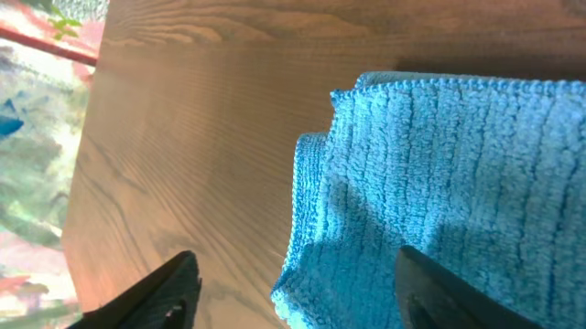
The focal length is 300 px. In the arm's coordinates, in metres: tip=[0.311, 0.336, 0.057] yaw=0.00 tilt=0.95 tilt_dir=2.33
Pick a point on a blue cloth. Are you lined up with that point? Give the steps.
Blue cloth: pixel (442, 172)
Going straight down, the gripper lands at: (342, 263)
Gap right in the image ≈ 0.036 m
Gap up in the image ≈ 0.033 m
Image right, in the arm's axes = (cos(yaw), sin(yaw)) = (cos(0.00), sin(0.00)) = (1.000, 0.000)
Image up, in the arm's axes = (-sin(yaw), cos(yaw)) = (0.000, 1.000)
Move = gap right × image right + gap up × image up = 0.036 × (1.000, 0.000) + 0.033 × (0.000, 1.000) = (0.036, 0.033) m
New position = tip + move = (0.311, 0.336) + (0.036, 0.033) = (0.347, 0.369) m
Length of the move = √(0.036² + 0.033²) = 0.049 m
Lined up (within 0.02 m)? 0.049 ≥ 0.02, so no
